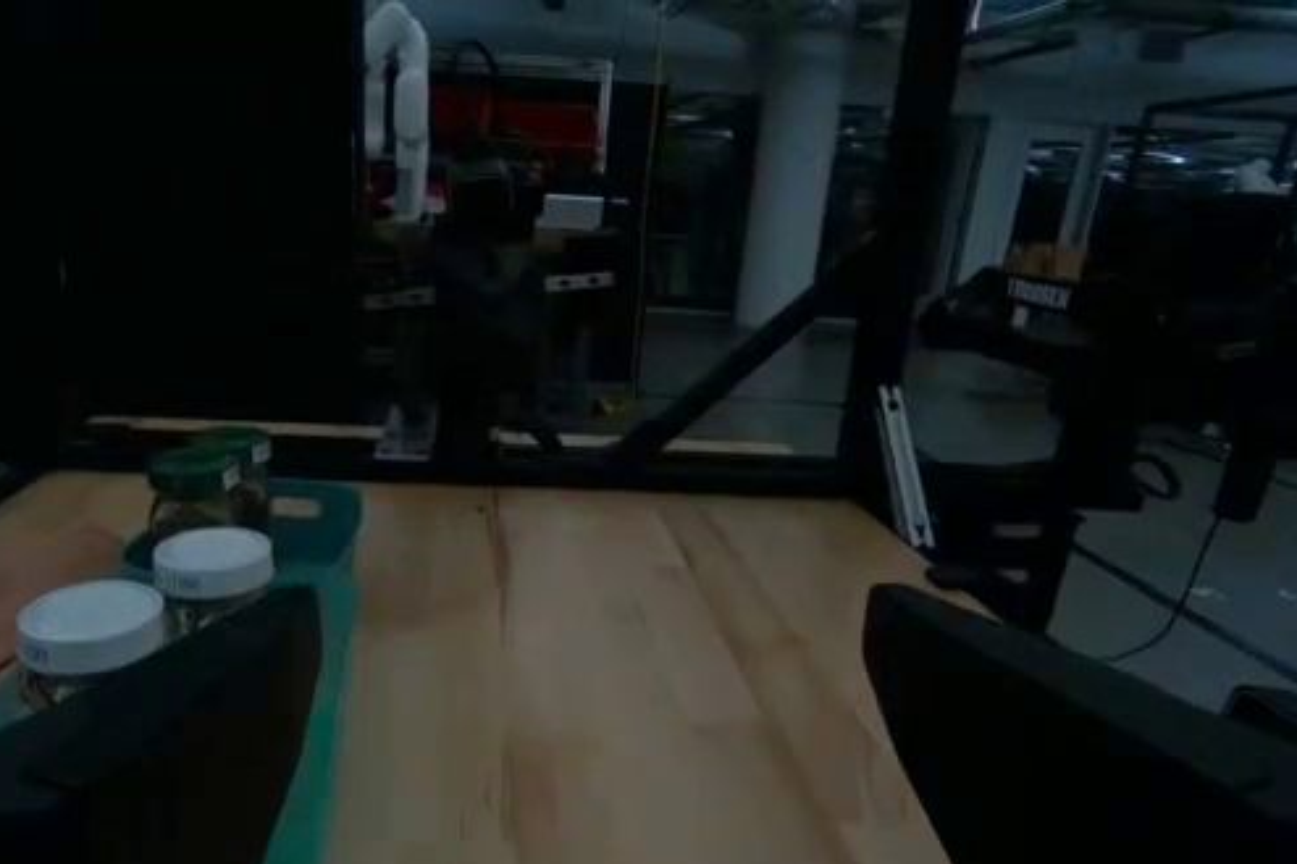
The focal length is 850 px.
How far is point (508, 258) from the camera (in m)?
0.563
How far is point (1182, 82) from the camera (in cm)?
415.1
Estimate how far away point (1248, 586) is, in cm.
250.1
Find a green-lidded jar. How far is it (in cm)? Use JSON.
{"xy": [195, 471], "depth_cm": 45.8}
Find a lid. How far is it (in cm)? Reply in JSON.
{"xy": [90, 626], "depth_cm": 27.5}
